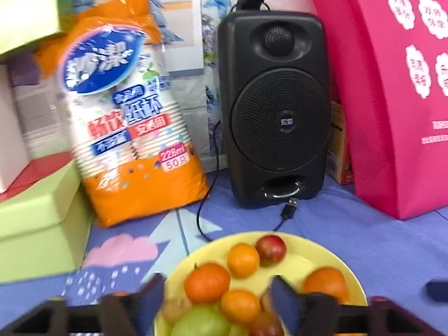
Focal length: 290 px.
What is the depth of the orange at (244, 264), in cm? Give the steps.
True size: about 3.2 cm
Edges: (235, 245), (250, 275)
Size in the image = sqrt((250 - 235)^2 + (275 - 245)^2) = 34 px
Distance from the camera = focal length * true size / size in the image = 290 * 3.2 / 34 = 27.3 cm
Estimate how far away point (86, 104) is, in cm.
27.6
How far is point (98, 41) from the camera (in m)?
0.25
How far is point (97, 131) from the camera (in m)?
0.29
